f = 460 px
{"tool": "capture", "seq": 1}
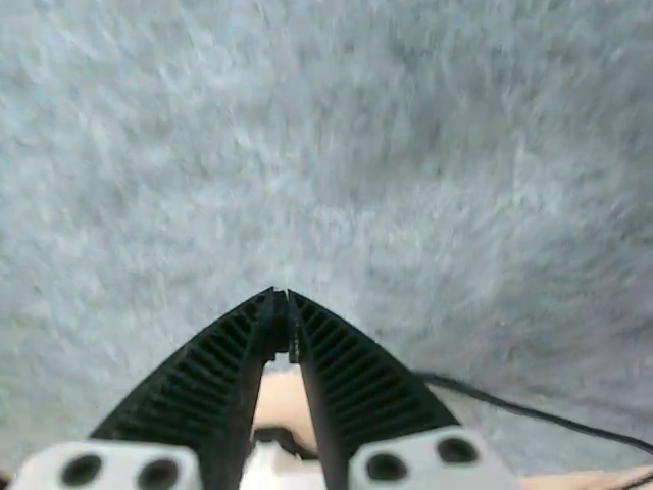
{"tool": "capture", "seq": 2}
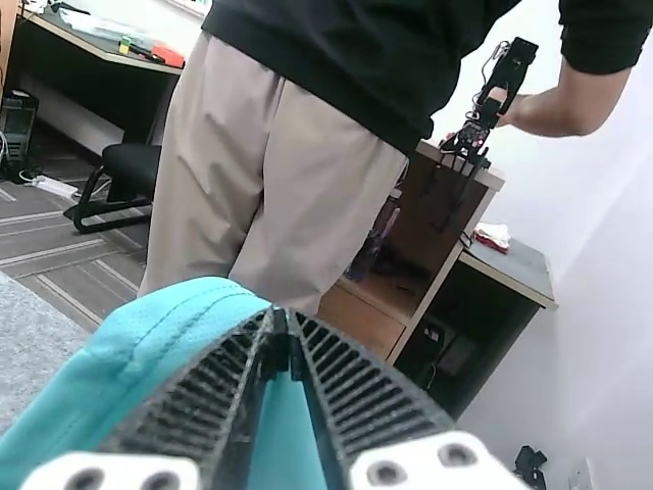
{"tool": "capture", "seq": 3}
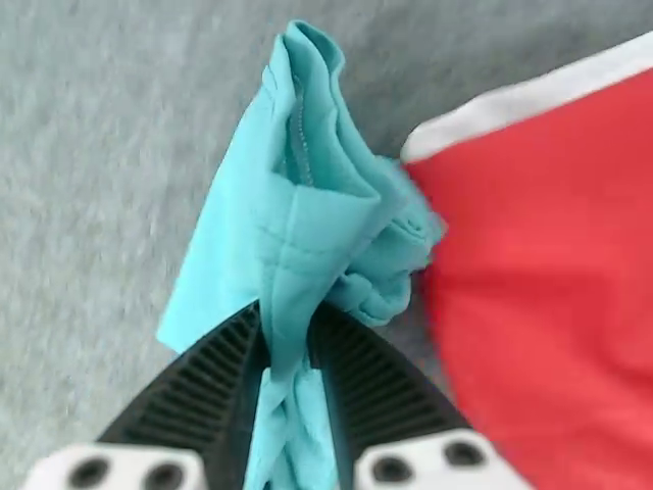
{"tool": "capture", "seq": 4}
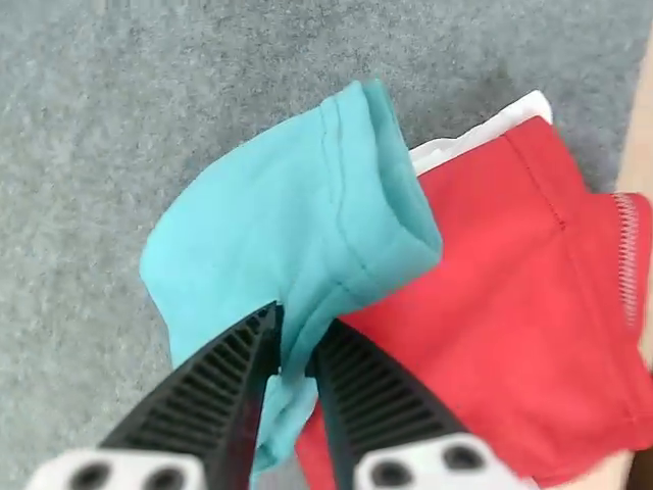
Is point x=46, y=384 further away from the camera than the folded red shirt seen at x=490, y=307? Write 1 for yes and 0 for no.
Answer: 1
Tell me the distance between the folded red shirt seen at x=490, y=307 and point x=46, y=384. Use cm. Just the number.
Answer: 26.2
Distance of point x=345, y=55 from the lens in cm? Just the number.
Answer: 24.4
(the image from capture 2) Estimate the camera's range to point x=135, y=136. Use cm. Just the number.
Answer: 138.4
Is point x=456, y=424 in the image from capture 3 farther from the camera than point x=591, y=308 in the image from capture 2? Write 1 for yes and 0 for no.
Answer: 0
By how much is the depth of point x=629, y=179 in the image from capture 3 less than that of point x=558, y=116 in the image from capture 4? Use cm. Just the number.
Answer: 7.4
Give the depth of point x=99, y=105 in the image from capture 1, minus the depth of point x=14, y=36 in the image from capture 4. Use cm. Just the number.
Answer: -14.3
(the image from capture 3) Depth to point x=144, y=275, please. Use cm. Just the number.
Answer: 25.3
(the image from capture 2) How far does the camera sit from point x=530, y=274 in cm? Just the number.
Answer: 83.4
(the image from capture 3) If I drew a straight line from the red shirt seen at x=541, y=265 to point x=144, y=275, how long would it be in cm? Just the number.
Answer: 19.5
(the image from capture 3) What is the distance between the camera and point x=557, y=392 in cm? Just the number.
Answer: 17.4
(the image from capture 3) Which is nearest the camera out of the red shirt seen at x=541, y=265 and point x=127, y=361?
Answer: red shirt seen at x=541, y=265
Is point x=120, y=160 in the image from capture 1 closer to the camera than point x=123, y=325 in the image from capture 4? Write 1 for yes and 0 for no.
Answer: 1
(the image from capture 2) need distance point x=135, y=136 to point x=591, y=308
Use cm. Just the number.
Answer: 127.6
